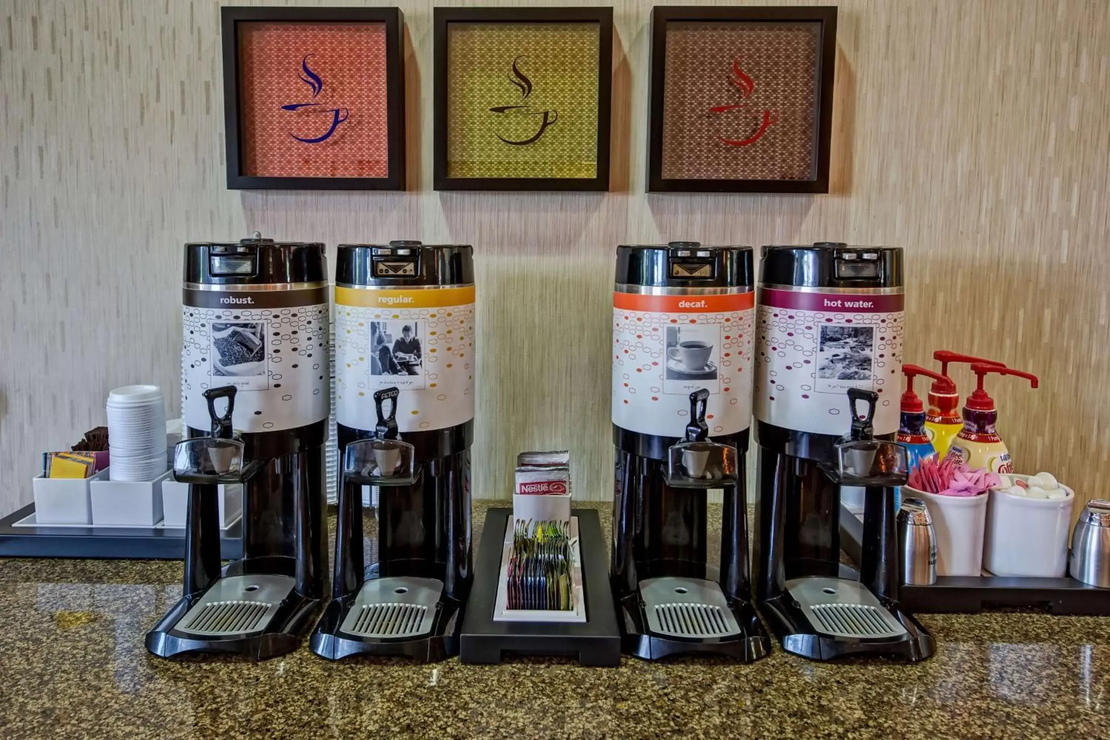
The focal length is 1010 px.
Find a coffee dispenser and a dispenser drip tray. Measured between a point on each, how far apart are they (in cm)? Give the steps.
Coffee dispenser: at (266, 454), depth ≈ 132.2 cm
Dispenser drip tray: at (843, 608), depth ≈ 134.2 cm
Gap across the image ≈ 78.8 cm
Depth gap = 134.2 - 132.2 = 2.0 cm
Distance = √(gap across the image² + depth gap²) = √(78.8² + 2.0²) = 78.8 cm
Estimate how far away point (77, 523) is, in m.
1.56
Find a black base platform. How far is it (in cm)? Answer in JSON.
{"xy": [235, 645], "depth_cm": 124.7}
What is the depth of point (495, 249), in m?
1.72
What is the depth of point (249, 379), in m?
1.30
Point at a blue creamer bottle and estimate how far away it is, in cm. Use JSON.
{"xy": [917, 417], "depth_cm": 155.6}
